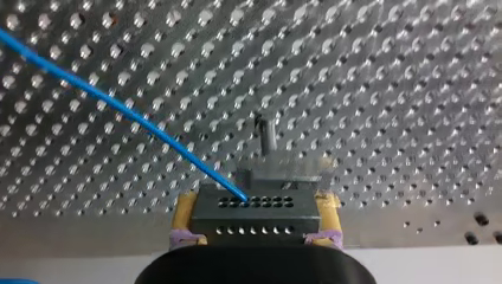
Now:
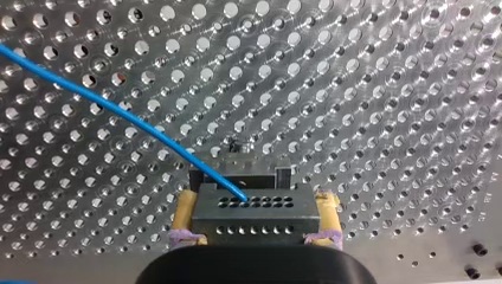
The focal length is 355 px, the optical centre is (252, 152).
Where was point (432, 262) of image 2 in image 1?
[436, 229]
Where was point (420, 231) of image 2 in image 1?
[429, 202]
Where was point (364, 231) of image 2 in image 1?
[376, 201]
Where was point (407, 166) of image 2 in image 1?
[426, 144]
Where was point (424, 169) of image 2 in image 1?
[442, 147]
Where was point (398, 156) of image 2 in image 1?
[419, 135]
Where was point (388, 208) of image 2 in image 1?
[402, 182]
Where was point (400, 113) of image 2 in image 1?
[428, 93]
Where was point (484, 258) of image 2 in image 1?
[485, 227]
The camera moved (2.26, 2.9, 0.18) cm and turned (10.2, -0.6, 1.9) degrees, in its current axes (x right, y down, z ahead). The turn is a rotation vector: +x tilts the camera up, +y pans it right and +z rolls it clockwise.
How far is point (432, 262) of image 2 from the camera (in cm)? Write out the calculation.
Same point in image 1: (436, 229)
Lens distortion: small
Corrected for the turn = (436, 229) rotated by (-10.2, 0.6, -1.9) degrees = (455, 292)
Shift in y = 292 - 262 = 30 px
Pixels from centre = 292 - 152 = 140 px
Depth = (focal length * move down - pixels from centre * move ahead) / shift = (355 * 2.9 - 140 * 0.18) / 30 = (1029.5 - 25.2) / 30 = 1004.3 / 30 = 33.5 cm
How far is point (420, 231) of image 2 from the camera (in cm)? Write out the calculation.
Same point in image 1: (429, 202)
Lens distortion: small
Corrected for the turn = (429, 202) rotated by (-10.2, 0.6, -1.9) degrees = (444, 263)
Shift in y = 263 - 231 = 32 px
Pixels from centre = 263 - 152 = 111 px
Depth = (focal length * move down - pixels from centre * move ahead) / shift = (355 * 2.9 - 111 * 0.18) / 32 = (1029.5 - 19.98) / 32 = 1009.52 / 32 = 31.5 cm
